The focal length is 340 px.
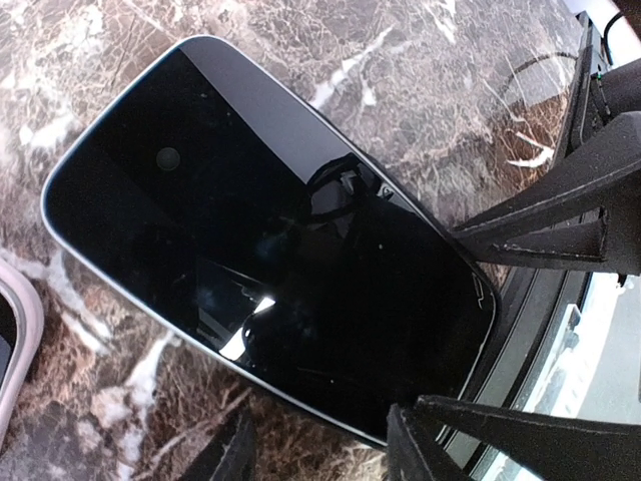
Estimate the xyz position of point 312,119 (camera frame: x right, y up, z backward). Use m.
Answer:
(0.000, 0.038, -0.103)

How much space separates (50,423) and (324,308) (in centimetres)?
9.4

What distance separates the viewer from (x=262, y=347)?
0.291 feet

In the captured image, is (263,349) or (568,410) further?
(568,410)

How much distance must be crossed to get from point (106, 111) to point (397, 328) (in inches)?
4.26

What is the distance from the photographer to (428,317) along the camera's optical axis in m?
0.110

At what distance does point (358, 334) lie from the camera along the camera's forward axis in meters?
0.099

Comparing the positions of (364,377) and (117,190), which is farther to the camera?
(364,377)

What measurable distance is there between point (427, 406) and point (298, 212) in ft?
0.233

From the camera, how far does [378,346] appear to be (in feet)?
0.333

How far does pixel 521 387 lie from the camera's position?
14.1cm

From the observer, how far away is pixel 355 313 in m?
0.100

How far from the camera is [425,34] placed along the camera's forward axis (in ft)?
0.467

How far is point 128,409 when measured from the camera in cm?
8.4

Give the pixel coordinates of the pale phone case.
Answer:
(13, 331)

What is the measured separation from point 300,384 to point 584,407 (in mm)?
218

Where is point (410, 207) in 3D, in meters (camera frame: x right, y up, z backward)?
(0.032, 0.011, -0.111)

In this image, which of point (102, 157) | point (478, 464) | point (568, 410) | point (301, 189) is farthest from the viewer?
point (568, 410)
